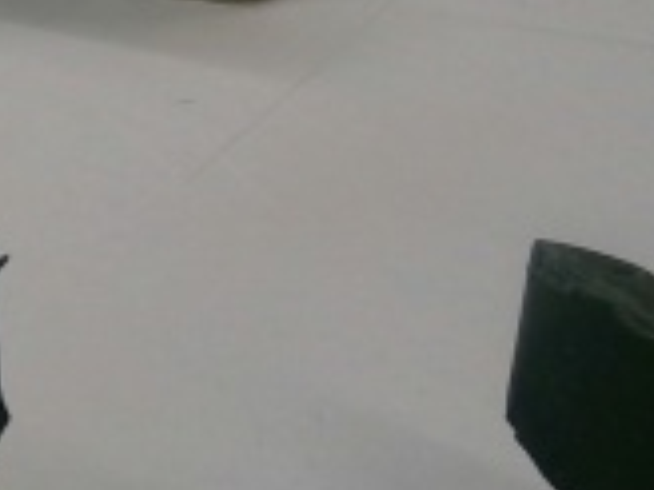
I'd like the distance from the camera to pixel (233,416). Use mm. 172
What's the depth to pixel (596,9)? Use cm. 33.0
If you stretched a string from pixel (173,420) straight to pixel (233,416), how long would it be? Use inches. 0.5
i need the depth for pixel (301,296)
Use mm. 202
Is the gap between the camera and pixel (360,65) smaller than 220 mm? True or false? False
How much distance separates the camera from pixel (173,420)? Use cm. 17.1
